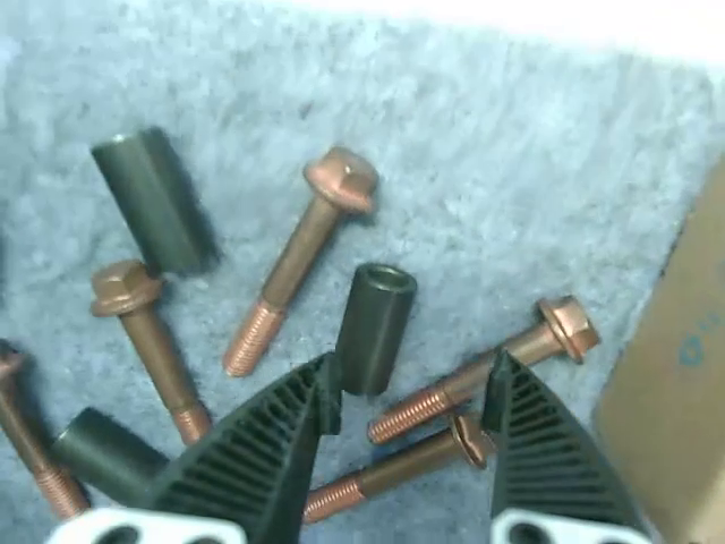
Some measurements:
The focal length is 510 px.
> What's the as-the-crow-flies distance from point (561, 51) to point (156, 355)?
a) 93 millimetres
b) 137 millimetres
b)
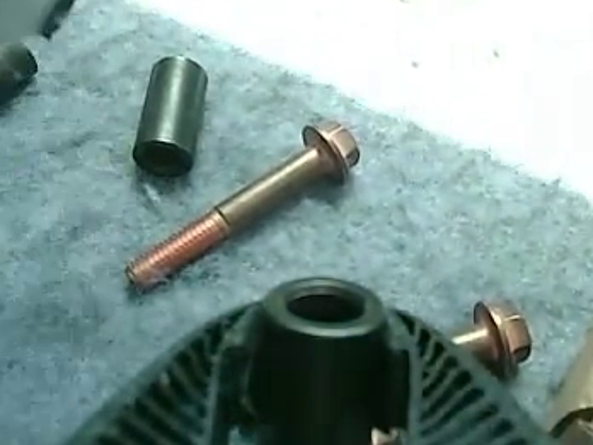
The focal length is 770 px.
> What's the as-the-crow-flies distance from point (583, 364) to point (590, 357)?
8 millimetres
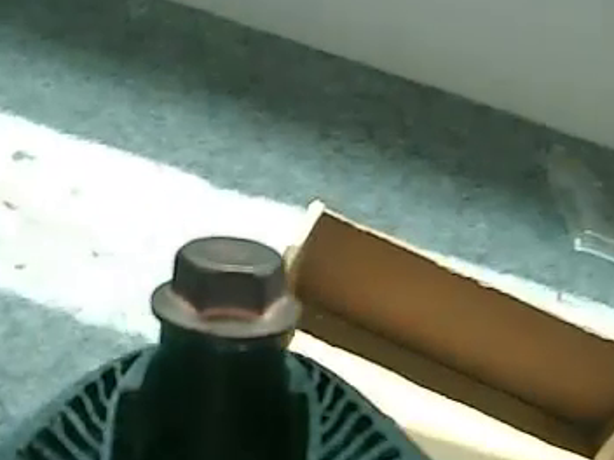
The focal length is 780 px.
> What's the as-the-crow-flies distance from point (370, 385) to point (156, 117)?
a) 618 millimetres
b) 175 millimetres
c) 329 millimetres
b)
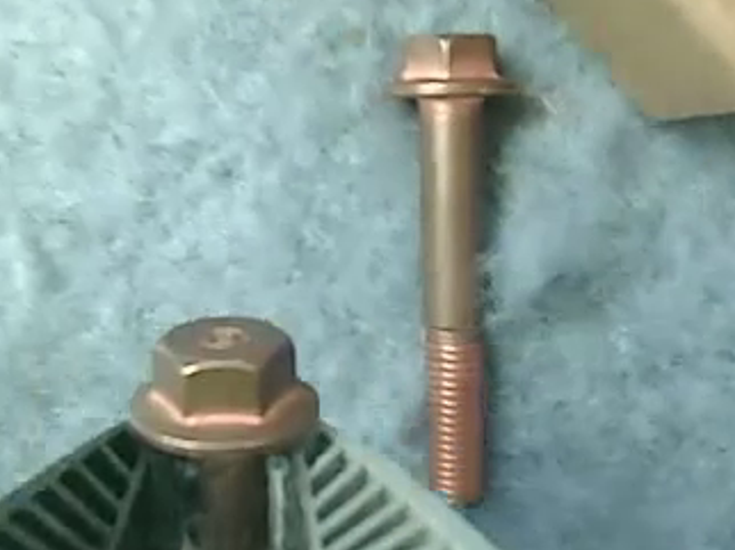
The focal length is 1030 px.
> What's the as-the-crow-flies distance from point (357, 3) to point (3, 12)?
a) 31 millimetres
b) 61 millimetres
b)
